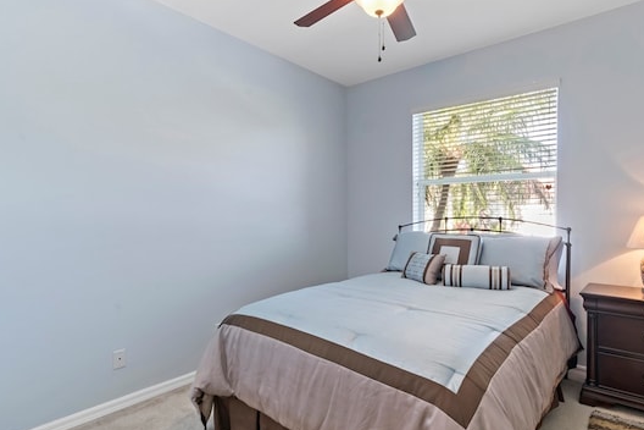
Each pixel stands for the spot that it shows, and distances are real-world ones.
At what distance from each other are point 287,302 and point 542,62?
2.63 meters

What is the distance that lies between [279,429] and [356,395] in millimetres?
558

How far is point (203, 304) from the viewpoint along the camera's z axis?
2.81 meters

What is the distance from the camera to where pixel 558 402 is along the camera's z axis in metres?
2.12

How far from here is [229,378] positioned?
1862 millimetres

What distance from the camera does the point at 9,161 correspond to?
2011 mm

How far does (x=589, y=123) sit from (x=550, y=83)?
43cm

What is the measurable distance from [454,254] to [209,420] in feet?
6.35

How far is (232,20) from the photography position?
274cm

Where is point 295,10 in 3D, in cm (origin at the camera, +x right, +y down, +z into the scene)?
(-18, -144, 256)

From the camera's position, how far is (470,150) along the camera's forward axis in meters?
3.17

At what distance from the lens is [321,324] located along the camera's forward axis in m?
1.67

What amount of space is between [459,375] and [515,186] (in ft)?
7.23

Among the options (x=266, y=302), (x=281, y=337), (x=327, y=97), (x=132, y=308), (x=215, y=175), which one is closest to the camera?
(x=281, y=337)

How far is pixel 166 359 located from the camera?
2605 mm

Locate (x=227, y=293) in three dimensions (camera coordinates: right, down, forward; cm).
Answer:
(-75, 64, 297)

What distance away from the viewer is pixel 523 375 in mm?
1437

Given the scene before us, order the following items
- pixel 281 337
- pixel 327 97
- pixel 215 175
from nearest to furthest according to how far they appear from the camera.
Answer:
1. pixel 281 337
2. pixel 215 175
3. pixel 327 97

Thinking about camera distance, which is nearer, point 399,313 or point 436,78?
point 399,313

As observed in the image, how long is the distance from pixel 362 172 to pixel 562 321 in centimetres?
236

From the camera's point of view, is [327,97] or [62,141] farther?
[327,97]

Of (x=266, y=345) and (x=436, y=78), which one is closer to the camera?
(x=266, y=345)

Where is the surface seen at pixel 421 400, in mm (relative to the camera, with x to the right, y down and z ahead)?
(331, 610, 1164)
